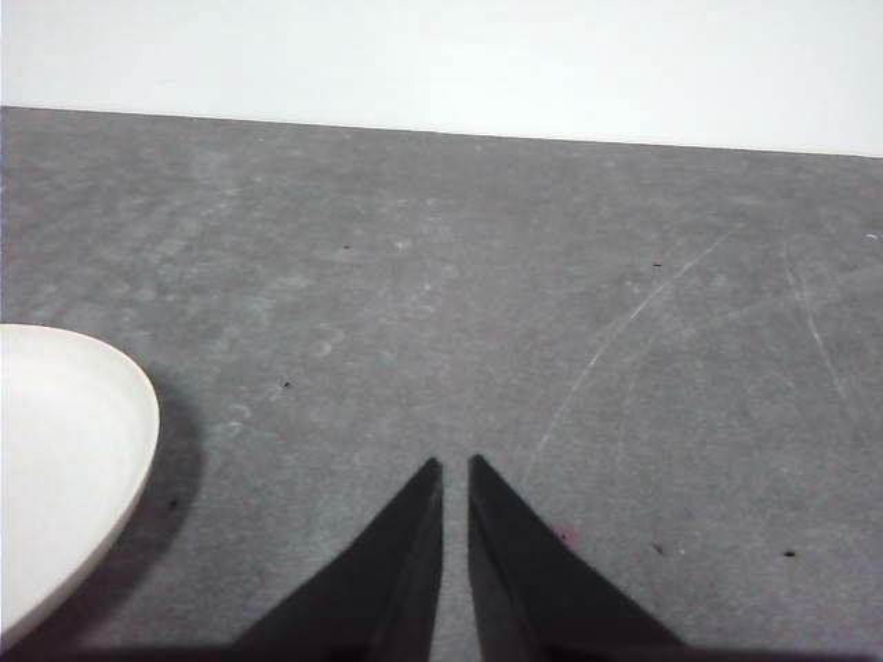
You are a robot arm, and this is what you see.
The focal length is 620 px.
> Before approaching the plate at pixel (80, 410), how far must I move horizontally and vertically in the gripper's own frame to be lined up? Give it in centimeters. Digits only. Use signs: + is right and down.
-16.9, 6.5
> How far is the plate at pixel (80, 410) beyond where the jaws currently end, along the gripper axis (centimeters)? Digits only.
14.7
